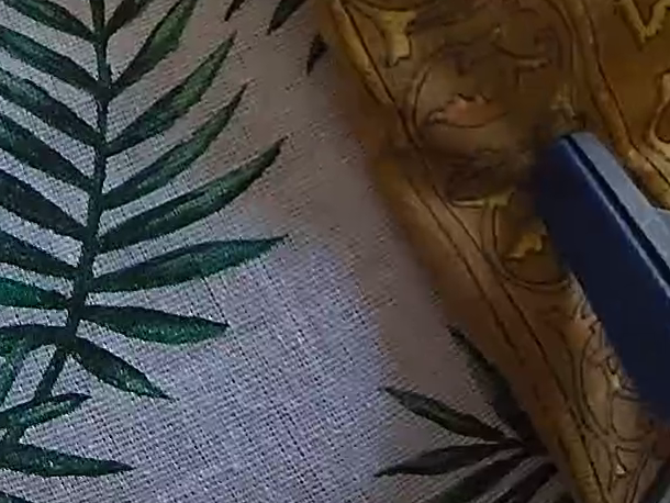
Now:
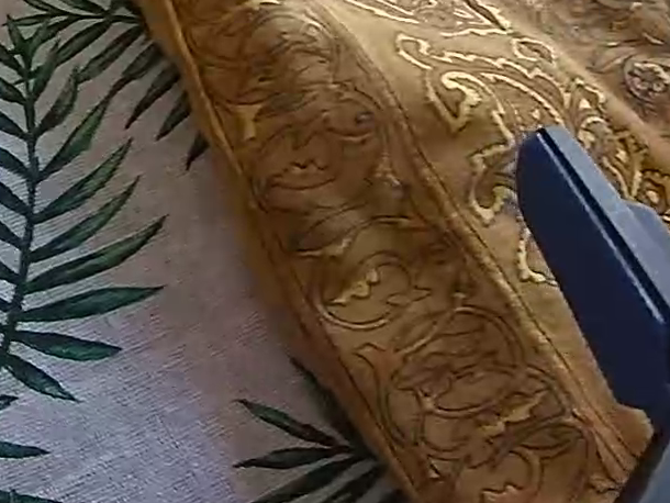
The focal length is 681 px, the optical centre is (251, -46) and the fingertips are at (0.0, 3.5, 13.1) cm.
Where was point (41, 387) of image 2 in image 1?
[120, 381]
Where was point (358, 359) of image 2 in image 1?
[546, 327]
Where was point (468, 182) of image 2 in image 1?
[650, 113]
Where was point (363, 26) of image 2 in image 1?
out of view
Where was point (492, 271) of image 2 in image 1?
out of view
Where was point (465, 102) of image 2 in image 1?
[661, 2]
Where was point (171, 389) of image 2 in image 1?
[296, 377]
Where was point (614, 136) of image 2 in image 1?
out of view
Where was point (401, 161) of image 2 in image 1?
[580, 88]
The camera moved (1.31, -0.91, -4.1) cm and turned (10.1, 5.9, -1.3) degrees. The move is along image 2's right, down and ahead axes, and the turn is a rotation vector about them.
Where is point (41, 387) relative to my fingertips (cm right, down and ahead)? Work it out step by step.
Match in image 1: (120, 381)
Lens distortion: too large to triangulate
Depth by eye ≈ 11.5 cm
Right of the camera ≈ -4.4 cm
Down from the camera ≈ 9.0 cm
Offset = (right, down, depth) − fingertips = (-4.4, 9.0, 11.5) − (0.0, 3.5, 13.1) = (-4.4, 5.5, -1.6) cm
If I closed now, would that point be between the fingertips? no
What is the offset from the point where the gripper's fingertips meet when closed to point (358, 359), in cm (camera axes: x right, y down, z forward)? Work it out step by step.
Match in image 1: (546, 327)
Lens distortion: noticeable, but triangulation still works here
Corrected for the turn = (546, 327) rotated by (-10.1, -5.9, 1.3) degrees = (486, 488)
Parallax in y = 488 − 359 = 129 px
Pixels from centre = 488 − (-46) = 534 px
Depth = (focal length × move down − pixels from centre × move ahead) / parallax = (681 × (-0.91) − 534 × (-4.1)) / 129 = (-619.71 − (-2189.4)) / 129 = 1569.69 / 129 = 12.2 cm
Right of the camera ≈ 2.2 cm
Down from the camera ≈ 8.4 cm
Offset = (right, down, depth) − fingertips = (2.2, 8.4, 12.2) − (0.0, 3.5, 13.1) = (2.2, 4.9, -0.9) cm
If I closed now, would that point be between the fingertips? no
